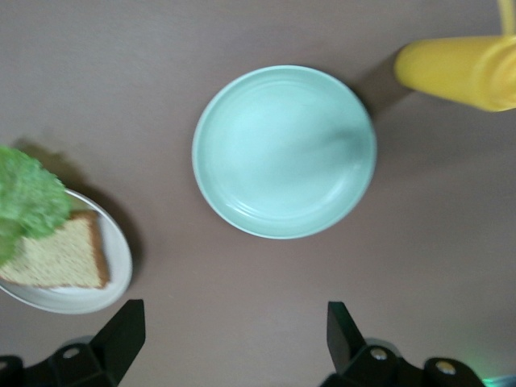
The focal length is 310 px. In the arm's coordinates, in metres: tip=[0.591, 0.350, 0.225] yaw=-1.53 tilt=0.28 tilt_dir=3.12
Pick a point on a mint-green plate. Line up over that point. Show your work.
Mint-green plate: at (284, 149)
Where the gripper would land: (252, 172)
Gap right in the picture ≈ 0.038 m
Gap up in the picture ≈ 0.026 m
Picture right, in the arm's axes = (cos(yaw), sin(yaw)) = (cos(-1.53), sin(-1.53)) = (0.041, -0.999)
Picture up, in the arm's axes = (-sin(yaw), cos(yaw)) = (0.999, 0.041)
Move = gap right × picture right + gap up × picture up = 0.038 × (0.041, -0.999) + 0.026 × (0.999, 0.041) = (0.028, -0.037) m
New position = tip + move = (0.591, 0.350) + (0.028, -0.037) = (0.619, 0.313) m
Distance to move = √(0.028² + (-0.037)²) = 0.046 m
Lined up before moving (within 0.02 m)? 0.046 ≥ 0.02, so no
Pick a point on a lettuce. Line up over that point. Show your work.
Lettuce: at (35, 201)
Where the gripper would land: (252, 172)
Gap right in the picture ≈ -0.247 m
Gap up in the picture ≈ -0.024 m
Picture right, in the arm's axes = (cos(yaw), sin(yaw)) = (cos(-1.53), sin(-1.53)) = (0.041, -0.999)
Picture up, in the arm's axes = (-sin(yaw), cos(yaw)) = (0.999, 0.041)
Move = gap right × picture right + gap up × picture up = -0.247 × (0.041, -0.999) + (-0.024) × (0.999, 0.041) = (-0.034, 0.246) m
New position = tip + move = (0.591, 0.350) + (-0.034, 0.246) = (0.557, 0.596) m
Distance to move = √((-0.034)² + 0.246²) = 0.248 m
Lined up before moving (within 0.02 m)? 0.248 ≥ 0.02, so no
